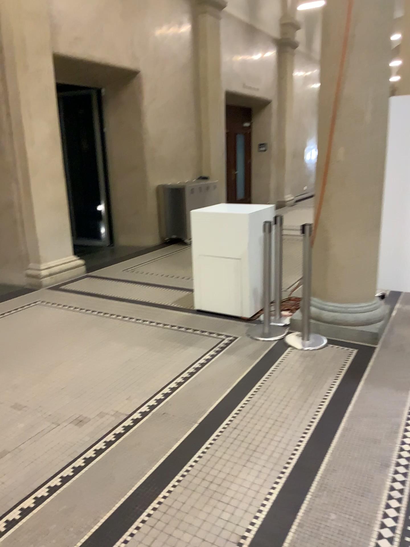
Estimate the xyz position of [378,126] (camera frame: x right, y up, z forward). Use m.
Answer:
(1.29, 1.05, 3.39)

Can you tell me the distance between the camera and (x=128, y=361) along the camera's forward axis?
11.1 feet

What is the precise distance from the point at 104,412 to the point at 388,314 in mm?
2508

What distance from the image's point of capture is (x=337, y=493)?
2033 millimetres

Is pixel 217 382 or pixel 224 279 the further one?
pixel 224 279

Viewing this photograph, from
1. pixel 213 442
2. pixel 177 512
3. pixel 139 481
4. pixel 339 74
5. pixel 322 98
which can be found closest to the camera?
pixel 177 512

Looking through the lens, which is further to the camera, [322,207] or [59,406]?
[322,207]

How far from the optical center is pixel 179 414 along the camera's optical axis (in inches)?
106

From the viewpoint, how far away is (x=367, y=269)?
3.67 metres

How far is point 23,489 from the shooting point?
2104 mm

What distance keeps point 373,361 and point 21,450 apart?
2.35 metres

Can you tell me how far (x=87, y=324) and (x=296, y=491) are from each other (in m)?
2.57

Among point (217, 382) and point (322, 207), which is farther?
point (322, 207)

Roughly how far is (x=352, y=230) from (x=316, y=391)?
135 cm

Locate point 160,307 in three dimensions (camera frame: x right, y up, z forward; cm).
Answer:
(-43, -40, 450)

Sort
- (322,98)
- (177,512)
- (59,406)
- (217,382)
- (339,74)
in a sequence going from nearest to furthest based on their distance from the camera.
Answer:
1. (177,512)
2. (59,406)
3. (217,382)
4. (339,74)
5. (322,98)

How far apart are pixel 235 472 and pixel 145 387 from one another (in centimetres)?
100

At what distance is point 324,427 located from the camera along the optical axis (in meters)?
2.52

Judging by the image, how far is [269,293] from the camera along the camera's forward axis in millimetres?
4305

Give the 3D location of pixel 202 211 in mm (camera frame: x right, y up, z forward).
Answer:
(-12, 519, 4219)

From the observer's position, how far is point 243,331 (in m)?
3.89

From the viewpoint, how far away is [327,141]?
11.5 ft

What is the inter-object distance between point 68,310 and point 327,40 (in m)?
3.29
